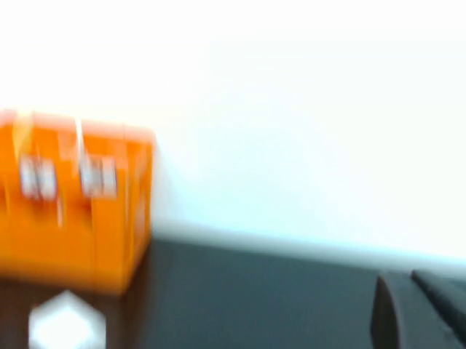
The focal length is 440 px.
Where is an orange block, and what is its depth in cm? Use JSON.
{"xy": [75, 207], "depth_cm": 48.3}
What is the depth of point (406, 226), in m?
0.605
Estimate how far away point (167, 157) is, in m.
0.584
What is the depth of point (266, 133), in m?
0.562
